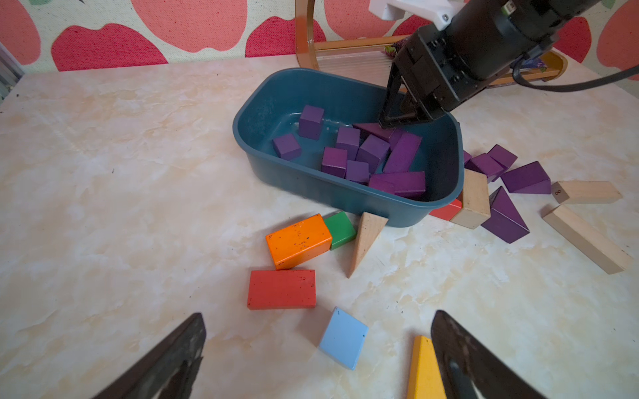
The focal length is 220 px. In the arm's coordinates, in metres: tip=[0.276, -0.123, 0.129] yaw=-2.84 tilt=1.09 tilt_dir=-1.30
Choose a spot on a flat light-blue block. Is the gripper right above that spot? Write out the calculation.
Flat light-blue block: at (344, 338)
Spot straight below the gripper: (307, 343)
Gap right in the image ~ 0.028 m
Gap up in the image ~ 0.002 m
Image right, in the arm's axes = (cos(yaw), sin(yaw)) = (cos(-2.84), sin(-2.84)) = (-0.955, -0.297)
Image up, in the arm's axes = (-sin(yaw), cos(yaw)) = (0.297, -0.955)
Move = gap right * image right + gap up * image up = 0.028 * (-0.955, -0.297) + 0.002 * (0.297, -0.955) = (-0.026, -0.010) m
Goal = tip + move = (0.276, -0.123) + (-0.026, -0.010) = (0.250, -0.133) m
Distance to move = sqrt((-0.026)**2 + (-0.010)**2) = 0.028 m
Lined up (within 0.02 m)? 0.028 >= 0.02, so no
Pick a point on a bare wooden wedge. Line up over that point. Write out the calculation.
Bare wooden wedge: at (365, 238)
Spot straight below the gripper: (307, 343)
Gap right in the image ~ 0.053 m
Gap up in the image ~ 0.079 m
Image right, in the arm's axes = (cos(yaw), sin(yaw)) = (cos(-2.84), sin(-2.84)) = (-0.955, -0.297)
Image up, in the arm's axes = (-sin(yaw), cos(yaw)) = (0.297, -0.955)
Move = gap right * image right + gap up * image up = 0.053 * (-0.955, -0.297) + 0.079 * (0.297, -0.955) = (-0.027, -0.091) m
Goal = tip + move = (0.276, -0.123) + (-0.027, -0.091) = (0.249, -0.214) m
Distance to move = sqrt((-0.027)**2 + (-0.091)**2) = 0.095 m
Lined up to begin with (within 0.02 m)? 0.095 >= 0.02, so no
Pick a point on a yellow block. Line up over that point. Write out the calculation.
Yellow block: at (423, 370)
Spot straight below the gripper: (307, 343)
Gap right in the image ~ 0.091 m
Gap up in the image ~ -0.017 m
Image right, in the arm's axes = (cos(yaw), sin(yaw)) = (cos(-2.84), sin(-2.84)) = (-0.955, -0.297)
Image up, in the arm's axes = (-sin(yaw), cos(yaw)) = (0.297, -0.955)
Move = gap right * image right + gap up * image up = 0.091 * (-0.955, -0.297) + (-0.017) * (0.297, -0.955) = (-0.092, -0.011) m
Goal = tip + move = (0.276, -0.123) + (-0.092, -0.011) = (0.184, -0.134) m
Distance to move = sqrt((-0.092)**2 + (-0.011)**2) = 0.093 m
Lined up to begin with (within 0.02 m)? 0.093 >= 0.02, so no
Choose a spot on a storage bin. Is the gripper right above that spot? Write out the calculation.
Storage bin: at (328, 195)
Spot straight below the gripper: (307, 343)
Gap right in the image ~ 0.020 m
Gap up in the image ~ 0.124 m
Image right, in the arm's axes = (cos(yaw), sin(yaw)) = (cos(-2.84), sin(-2.84)) = (-0.955, -0.297)
Image up, in the arm's axes = (-sin(yaw), cos(yaw)) = (0.297, -0.955)
Move = gap right * image right + gap up * image up = 0.020 * (-0.955, -0.297) + 0.124 * (0.297, -0.955) = (0.018, -0.124) m
Goal = tip + move = (0.276, -0.123) + (0.018, -0.124) = (0.294, -0.247) m
Distance to move = sqrt(0.018**2 + (-0.124)**2) = 0.125 m
Lined up (within 0.02 m)? 0.125 >= 0.02, so no
